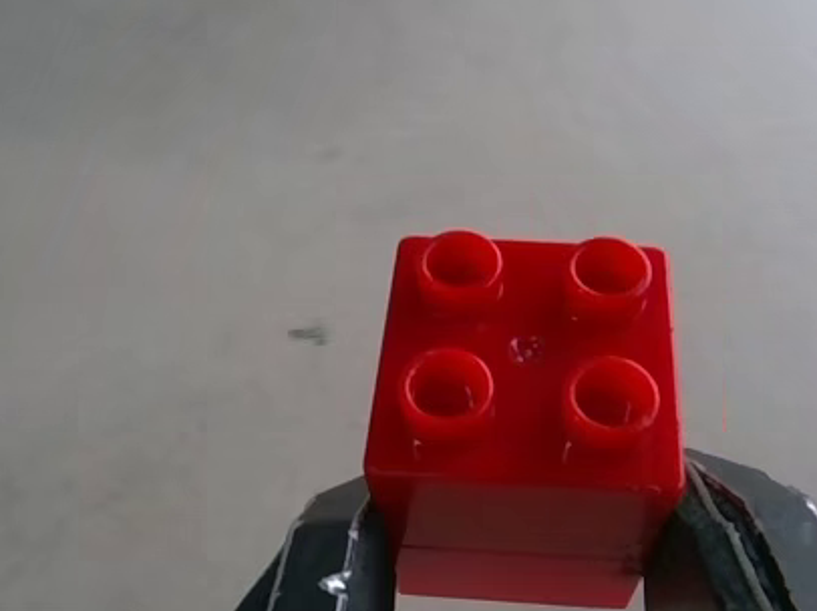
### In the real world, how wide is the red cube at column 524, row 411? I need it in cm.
3.1 centimetres

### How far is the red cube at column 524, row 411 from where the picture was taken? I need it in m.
0.081 metres

